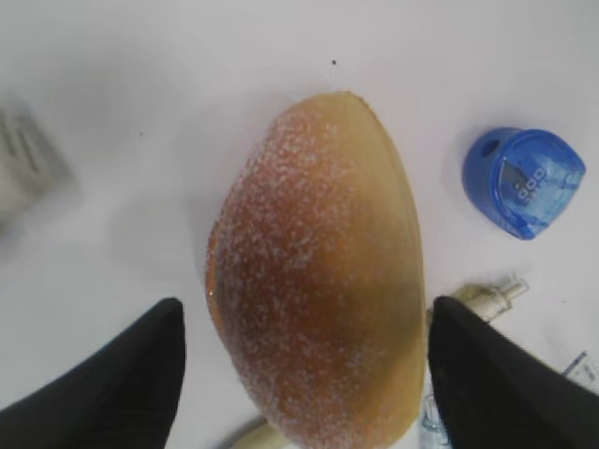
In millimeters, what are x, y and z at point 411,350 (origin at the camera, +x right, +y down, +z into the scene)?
(29, 37, 122)

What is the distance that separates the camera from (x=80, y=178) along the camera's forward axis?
0.14m

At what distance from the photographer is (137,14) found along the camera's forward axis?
14.0 cm

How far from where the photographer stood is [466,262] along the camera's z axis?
0.602 feet

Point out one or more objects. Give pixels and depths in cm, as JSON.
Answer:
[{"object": "bread", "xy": [318, 271], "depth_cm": 10.4}]

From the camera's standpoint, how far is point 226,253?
11.6 cm

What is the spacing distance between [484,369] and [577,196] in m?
0.13

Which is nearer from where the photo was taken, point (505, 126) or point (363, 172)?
point (363, 172)

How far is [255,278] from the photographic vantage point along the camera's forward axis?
10.8 cm

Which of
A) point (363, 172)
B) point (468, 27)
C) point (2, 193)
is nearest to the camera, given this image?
point (363, 172)

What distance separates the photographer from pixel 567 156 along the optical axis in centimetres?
16.3

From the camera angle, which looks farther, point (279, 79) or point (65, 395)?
point (279, 79)

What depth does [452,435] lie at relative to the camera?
0.346 feet

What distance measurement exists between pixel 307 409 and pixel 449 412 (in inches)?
1.30

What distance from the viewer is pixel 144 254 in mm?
155

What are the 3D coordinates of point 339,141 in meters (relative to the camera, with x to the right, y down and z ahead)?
(0.010, -0.016, 0.112)

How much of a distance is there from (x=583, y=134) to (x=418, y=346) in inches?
4.72

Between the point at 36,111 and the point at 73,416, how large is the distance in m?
0.10
